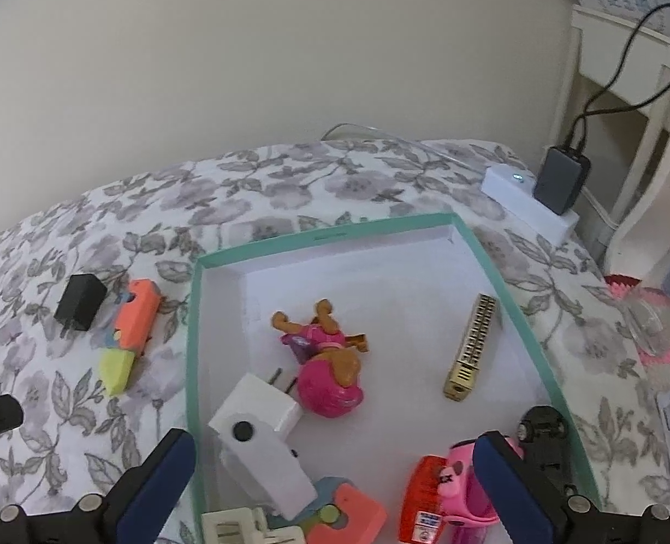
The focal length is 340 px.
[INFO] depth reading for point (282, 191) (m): 0.370
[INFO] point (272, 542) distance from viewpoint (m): 0.120
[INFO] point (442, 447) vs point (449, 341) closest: point (442, 447)
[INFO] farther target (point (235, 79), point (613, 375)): point (235, 79)
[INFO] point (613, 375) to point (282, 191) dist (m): 0.376
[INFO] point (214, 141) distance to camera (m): 0.471
